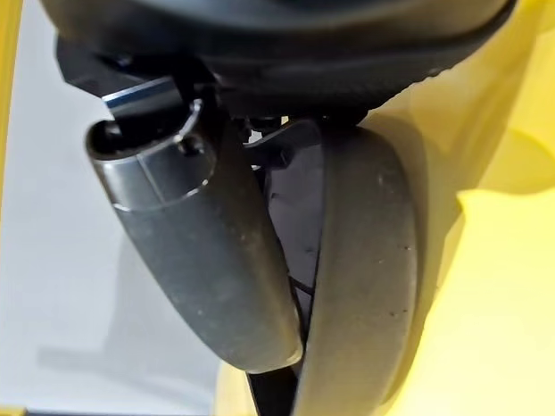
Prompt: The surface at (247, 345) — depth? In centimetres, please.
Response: 6.5

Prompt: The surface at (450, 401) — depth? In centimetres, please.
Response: 7.7

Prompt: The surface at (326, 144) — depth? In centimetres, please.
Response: 7.9

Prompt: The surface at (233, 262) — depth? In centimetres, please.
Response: 5.3

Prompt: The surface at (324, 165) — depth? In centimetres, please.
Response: 7.6

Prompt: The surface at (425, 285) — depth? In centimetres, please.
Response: 8.8

